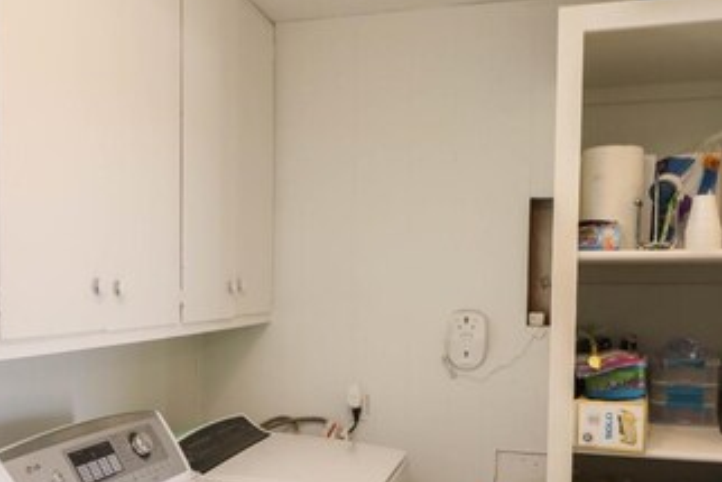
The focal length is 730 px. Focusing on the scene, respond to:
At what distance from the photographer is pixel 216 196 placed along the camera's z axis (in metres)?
2.14

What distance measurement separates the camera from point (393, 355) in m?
2.50

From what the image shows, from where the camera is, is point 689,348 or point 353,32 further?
point 353,32

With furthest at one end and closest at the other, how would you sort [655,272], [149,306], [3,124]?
[655,272] > [149,306] > [3,124]

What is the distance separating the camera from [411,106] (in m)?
2.56

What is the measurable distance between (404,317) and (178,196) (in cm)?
95

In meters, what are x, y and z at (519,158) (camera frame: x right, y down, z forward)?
(0.50, -0.26, 2.46)

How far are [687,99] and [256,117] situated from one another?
1307 millimetres

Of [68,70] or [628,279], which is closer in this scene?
[68,70]

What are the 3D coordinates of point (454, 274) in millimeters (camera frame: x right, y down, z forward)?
(304, 120, 2477)

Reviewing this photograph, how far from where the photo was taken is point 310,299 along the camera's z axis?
8.48 feet

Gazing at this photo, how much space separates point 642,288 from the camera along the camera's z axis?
2.28 meters

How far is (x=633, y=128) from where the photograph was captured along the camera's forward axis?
2343 mm

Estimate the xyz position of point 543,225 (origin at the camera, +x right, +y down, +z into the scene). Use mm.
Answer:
(584, -40, 2451)

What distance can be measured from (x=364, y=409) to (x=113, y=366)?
876 millimetres

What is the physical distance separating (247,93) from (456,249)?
0.85 metres

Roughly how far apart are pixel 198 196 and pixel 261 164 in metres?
0.51

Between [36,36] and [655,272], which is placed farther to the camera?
[655,272]

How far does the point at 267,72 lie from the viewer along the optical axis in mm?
2591

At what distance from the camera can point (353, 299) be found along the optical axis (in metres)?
2.55

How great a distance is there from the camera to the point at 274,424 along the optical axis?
98.7 inches

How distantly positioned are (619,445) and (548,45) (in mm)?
1316

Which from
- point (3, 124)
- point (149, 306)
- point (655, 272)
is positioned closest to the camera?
point (3, 124)
